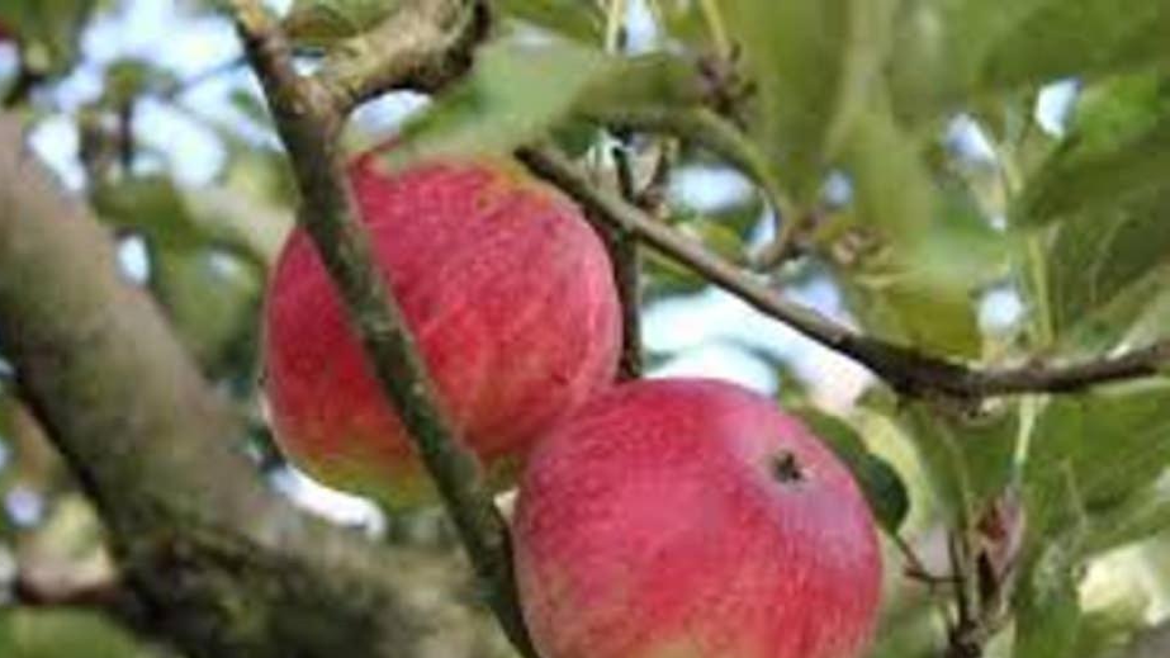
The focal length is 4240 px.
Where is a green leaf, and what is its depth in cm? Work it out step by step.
Position in the image: (536, 96)
Endpoints: (387, 156), (682, 62)
Apparent span = sqrt((682 - 387)^2 + (156 - 62)^2) = 310 px
True span ≈ 5.2 cm
Depth = focal length * true span / apparent span = 4240 * 5.2 / 310 = 71.1 cm
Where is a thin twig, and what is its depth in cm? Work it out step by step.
Position in the image: (625, 270)
Endpoints: (617, 143), (630, 379)
Apparent span = sqrt((630 - 617)^2 + (379 - 143)^2) = 236 px
True span ≈ 5.0 cm
Depth = focal length * true span / apparent span = 4240 * 5.0 / 236 = 89.8 cm
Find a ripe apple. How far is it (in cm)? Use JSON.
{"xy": [694, 563], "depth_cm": 83.8}
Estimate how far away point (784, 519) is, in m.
0.841
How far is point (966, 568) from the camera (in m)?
0.882
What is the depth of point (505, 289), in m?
0.873
